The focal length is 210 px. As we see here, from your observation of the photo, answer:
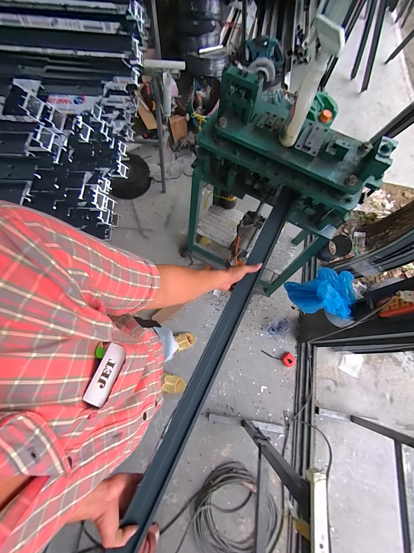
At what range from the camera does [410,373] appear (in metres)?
1.318

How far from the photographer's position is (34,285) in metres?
0.157

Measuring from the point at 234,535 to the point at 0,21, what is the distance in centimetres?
232.2

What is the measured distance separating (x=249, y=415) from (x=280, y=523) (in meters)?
0.452

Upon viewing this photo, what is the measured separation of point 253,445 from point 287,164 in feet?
4.310

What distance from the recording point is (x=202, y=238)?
1470 millimetres

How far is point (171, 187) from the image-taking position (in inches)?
67.84

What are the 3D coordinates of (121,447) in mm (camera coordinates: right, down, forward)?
(-115, 230, 289)

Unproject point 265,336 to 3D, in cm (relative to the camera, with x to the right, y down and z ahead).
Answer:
(36.6, 38.1, 135.0)

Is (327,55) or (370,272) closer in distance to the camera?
(327,55)

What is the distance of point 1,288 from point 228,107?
2.613 feet

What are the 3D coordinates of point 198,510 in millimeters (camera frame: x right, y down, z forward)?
(-41, 1100, 1008)

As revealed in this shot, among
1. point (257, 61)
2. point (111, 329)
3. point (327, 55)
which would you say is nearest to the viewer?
point (111, 329)

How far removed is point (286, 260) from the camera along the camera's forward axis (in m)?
1.292

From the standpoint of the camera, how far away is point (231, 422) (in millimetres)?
1171

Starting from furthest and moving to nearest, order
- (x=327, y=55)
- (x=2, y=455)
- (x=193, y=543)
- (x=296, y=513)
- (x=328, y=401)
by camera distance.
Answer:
(x=328, y=401) > (x=193, y=543) > (x=296, y=513) > (x=327, y=55) > (x=2, y=455)

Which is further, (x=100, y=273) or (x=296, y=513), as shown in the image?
(x=296, y=513)

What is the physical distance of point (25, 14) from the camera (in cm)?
77.8

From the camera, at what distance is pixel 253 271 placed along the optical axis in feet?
2.059

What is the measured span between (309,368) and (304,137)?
124.3 centimetres

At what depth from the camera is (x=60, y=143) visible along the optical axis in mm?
524

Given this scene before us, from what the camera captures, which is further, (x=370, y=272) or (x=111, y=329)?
(x=370, y=272)

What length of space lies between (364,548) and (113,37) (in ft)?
8.123
